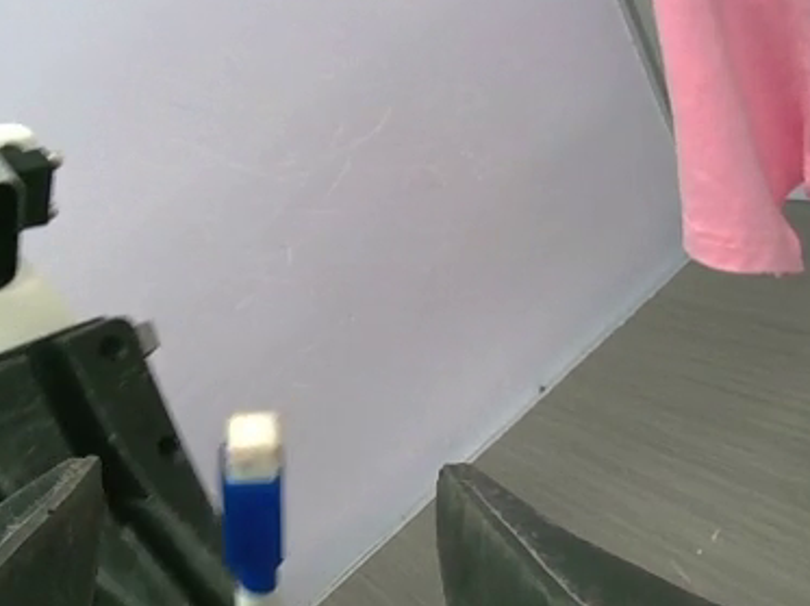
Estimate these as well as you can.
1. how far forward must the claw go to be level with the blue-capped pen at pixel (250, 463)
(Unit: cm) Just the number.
0.5
